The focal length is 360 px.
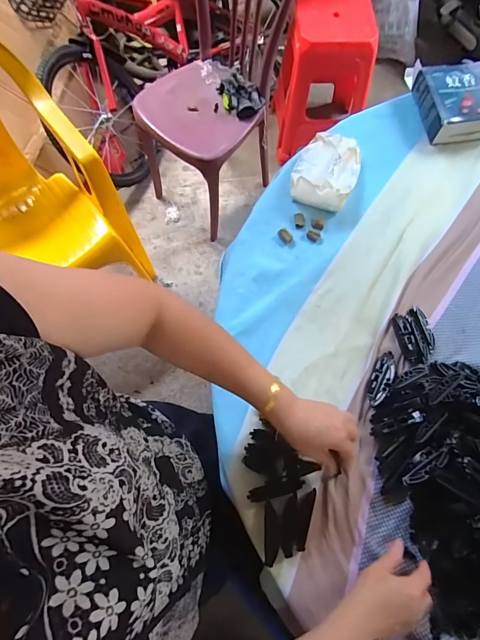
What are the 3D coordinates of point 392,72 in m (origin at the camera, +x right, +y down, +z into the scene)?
(0.941, -1.505, 2.262)

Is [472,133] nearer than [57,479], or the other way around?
[57,479]

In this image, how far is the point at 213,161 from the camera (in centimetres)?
133.0

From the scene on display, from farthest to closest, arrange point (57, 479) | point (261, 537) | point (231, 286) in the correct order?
point (231, 286), point (261, 537), point (57, 479)

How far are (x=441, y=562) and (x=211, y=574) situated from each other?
70.2 cm

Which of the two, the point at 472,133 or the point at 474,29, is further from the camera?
the point at 474,29

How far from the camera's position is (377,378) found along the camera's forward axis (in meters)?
0.54

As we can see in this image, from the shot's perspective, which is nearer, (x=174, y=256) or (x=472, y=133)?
(x=472, y=133)

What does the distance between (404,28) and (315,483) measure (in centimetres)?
243.8

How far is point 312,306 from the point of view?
60.1 centimetres

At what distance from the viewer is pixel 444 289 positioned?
0.60 metres

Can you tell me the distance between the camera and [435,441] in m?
0.49

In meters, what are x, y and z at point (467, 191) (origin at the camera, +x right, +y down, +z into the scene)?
(0.440, -0.244, 0.681)

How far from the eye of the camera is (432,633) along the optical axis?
1.387 ft

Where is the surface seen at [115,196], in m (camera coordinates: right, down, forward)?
(-0.365, -0.362, 1.143)

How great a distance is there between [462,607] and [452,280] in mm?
490

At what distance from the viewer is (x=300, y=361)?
0.57m

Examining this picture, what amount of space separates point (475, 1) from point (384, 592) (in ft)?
8.80

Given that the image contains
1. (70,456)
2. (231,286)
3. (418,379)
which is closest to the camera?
(70,456)

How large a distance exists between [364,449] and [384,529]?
0.11 meters

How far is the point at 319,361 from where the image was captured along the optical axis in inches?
22.44

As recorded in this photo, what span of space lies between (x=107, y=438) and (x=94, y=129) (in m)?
1.72

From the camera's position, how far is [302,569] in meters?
0.48
